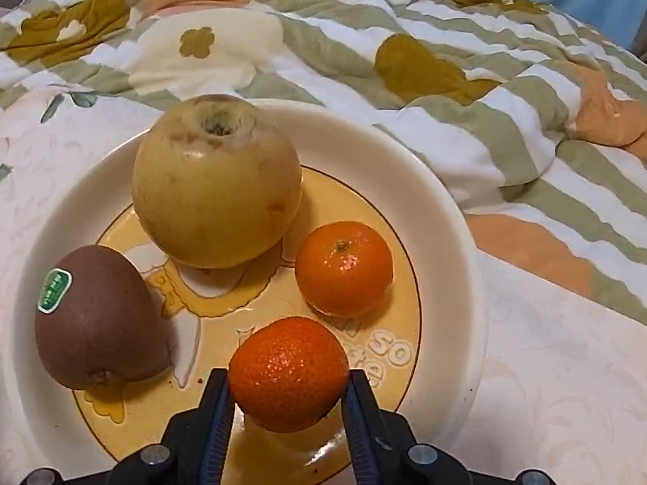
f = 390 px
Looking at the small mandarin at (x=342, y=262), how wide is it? about 3.7 centimetres
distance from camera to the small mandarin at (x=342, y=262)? about 13.6 centimetres
